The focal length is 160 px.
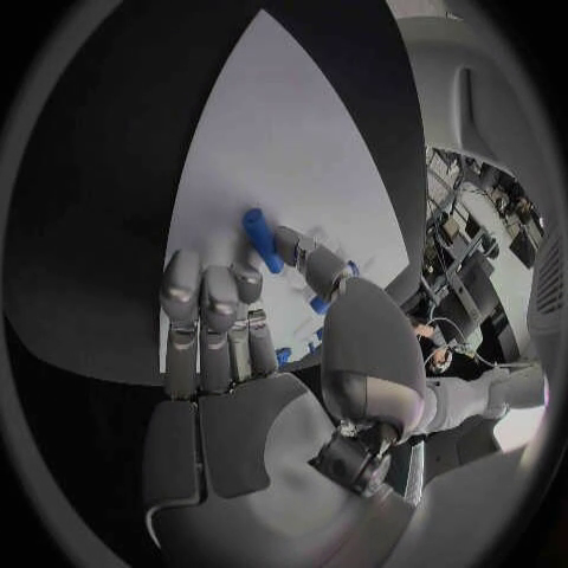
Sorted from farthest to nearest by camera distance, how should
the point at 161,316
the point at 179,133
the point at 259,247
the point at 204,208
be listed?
the point at 161,316, the point at 259,247, the point at 204,208, the point at 179,133

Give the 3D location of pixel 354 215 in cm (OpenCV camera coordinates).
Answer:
(7.2, -5.2, 13.8)

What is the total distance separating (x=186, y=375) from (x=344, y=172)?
0.151 meters

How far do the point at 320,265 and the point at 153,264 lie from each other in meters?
0.131

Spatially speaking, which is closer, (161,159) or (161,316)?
(161,159)

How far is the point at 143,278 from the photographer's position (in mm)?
111

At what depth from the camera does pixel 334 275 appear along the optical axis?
0.086 m

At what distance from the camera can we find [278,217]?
4.57 inches

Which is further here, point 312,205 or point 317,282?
point 312,205

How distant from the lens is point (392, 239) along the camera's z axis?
0.620ft

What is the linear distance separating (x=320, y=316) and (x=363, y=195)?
183 mm

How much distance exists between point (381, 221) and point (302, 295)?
0.401 feet

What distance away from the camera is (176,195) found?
0.079 metres

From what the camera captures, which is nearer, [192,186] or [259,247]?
[192,186]

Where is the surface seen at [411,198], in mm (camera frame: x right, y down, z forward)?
(166, -86, 148)

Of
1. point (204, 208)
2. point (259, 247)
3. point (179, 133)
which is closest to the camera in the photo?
point (179, 133)

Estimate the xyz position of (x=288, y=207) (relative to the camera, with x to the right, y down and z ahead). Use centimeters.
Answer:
(0.6, -4.5, 11.3)

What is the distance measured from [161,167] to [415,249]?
39.3 centimetres

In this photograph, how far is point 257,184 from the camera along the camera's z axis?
0.094m

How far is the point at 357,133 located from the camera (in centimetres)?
8.5

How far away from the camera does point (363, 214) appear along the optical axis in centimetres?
14.1

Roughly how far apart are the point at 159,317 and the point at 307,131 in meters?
0.204

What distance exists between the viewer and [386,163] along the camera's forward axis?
109 millimetres
